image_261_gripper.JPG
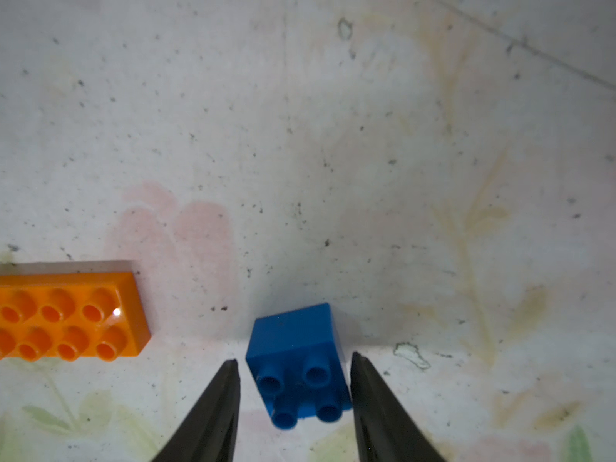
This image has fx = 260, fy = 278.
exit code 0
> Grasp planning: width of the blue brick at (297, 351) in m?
0.029 m
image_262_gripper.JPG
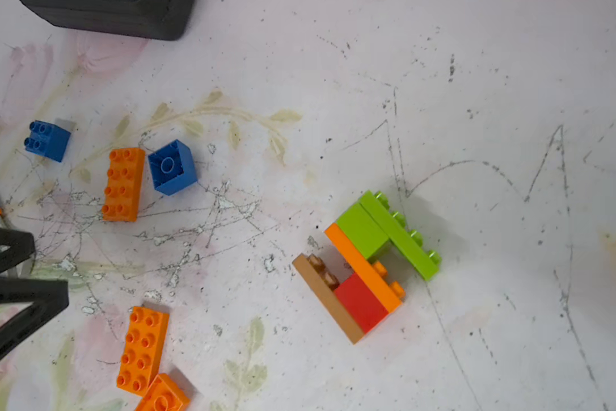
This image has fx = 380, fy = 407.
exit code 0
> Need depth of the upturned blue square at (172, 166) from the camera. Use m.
0.328 m
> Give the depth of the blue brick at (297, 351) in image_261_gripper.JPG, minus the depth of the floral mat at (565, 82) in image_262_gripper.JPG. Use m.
-0.158 m
